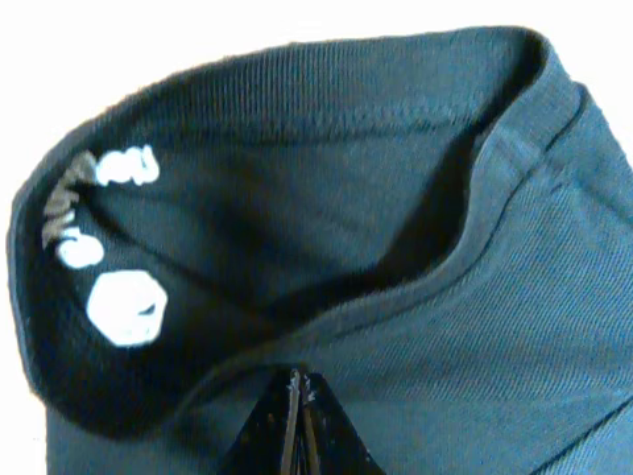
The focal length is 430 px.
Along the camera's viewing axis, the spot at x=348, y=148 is 11.0 centimeters out.
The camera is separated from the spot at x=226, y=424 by 10.9 centimeters.
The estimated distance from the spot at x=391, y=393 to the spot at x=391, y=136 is 6.6 centimeters.
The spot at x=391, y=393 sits 11.1 centimeters from the camera.
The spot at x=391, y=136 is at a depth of 11.1 centimeters.
